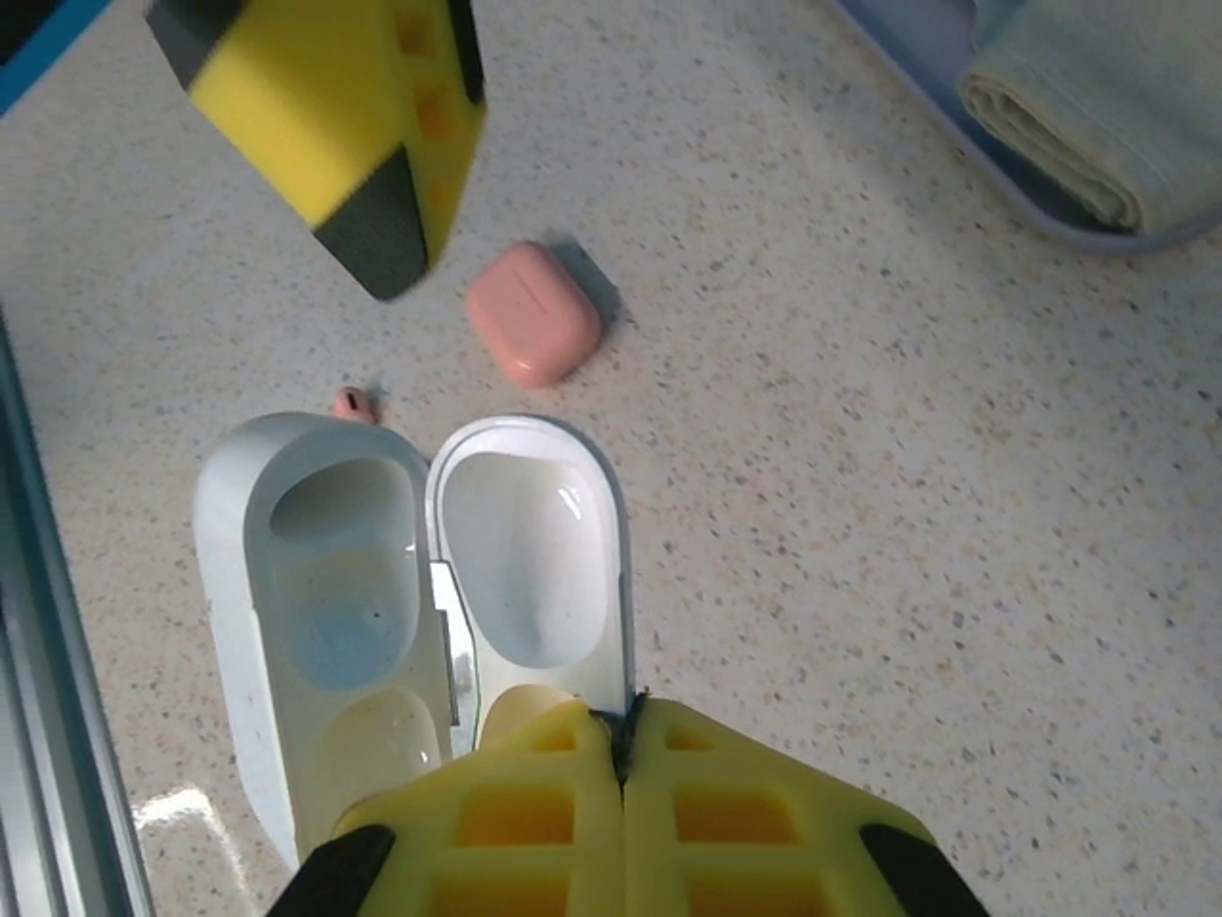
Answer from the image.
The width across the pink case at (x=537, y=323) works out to 4.3 cm.
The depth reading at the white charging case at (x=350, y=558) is 9.6 cm.
